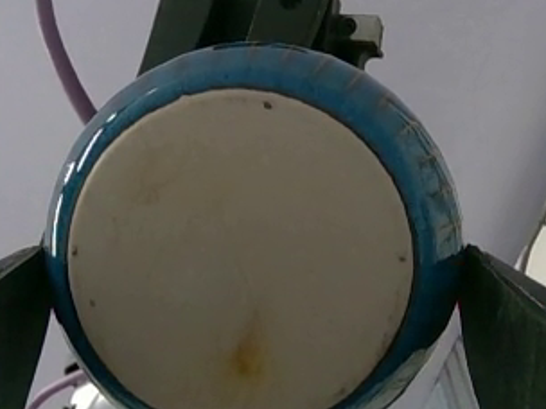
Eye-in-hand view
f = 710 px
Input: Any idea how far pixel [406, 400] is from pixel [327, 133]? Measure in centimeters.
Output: 88.1
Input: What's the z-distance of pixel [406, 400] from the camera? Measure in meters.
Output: 0.943
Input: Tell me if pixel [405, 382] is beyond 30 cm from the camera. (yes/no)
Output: No
